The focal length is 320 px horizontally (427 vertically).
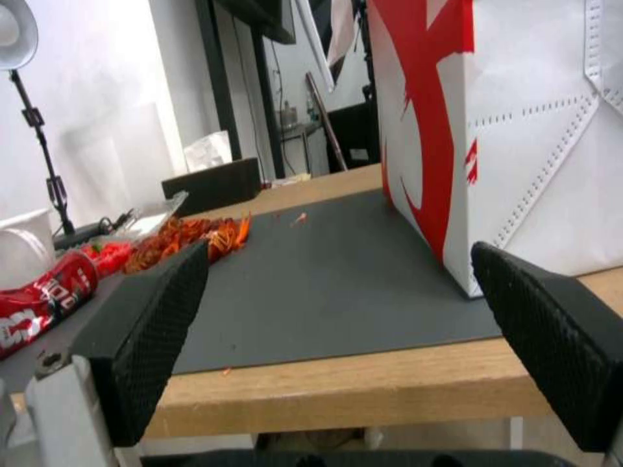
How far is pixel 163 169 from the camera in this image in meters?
0.858

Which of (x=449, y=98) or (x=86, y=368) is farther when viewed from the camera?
(x=449, y=98)

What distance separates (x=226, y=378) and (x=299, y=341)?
5.6cm

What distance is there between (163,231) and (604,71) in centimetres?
59.4

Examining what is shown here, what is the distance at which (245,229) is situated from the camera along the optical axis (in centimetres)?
49.6

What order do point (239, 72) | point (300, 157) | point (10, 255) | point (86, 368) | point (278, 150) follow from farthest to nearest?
1. point (300, 157)
2. point (278, 150)
3. point (239, 72)
4. point (10, 255)
5. point (86, 368)

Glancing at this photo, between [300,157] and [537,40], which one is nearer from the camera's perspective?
[537,40]

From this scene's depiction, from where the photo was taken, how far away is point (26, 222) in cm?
53.0

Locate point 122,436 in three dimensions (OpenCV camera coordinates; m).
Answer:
(-0.044, 0.036, 0.073)

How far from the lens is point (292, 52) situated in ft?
8.273

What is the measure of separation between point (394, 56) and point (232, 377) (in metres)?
0.245

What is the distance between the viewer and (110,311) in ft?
0.264

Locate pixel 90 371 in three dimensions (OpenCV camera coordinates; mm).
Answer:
(-48, 23, 67)

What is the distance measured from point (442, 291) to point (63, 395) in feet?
0.775

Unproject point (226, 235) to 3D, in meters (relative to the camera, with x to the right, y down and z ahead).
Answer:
(-0.126, 0.003, 0.460)

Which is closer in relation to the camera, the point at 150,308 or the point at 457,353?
the point at 150,308

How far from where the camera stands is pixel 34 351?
33.5 cm

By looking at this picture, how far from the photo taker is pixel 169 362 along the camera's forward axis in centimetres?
9.0

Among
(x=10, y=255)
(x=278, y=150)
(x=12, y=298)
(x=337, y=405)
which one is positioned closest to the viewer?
(x=337, y=405)

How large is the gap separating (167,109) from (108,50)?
19.3 centimetres

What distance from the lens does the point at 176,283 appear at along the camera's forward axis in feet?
0.312

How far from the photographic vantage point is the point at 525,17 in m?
0.188

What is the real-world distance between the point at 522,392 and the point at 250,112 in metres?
1.213
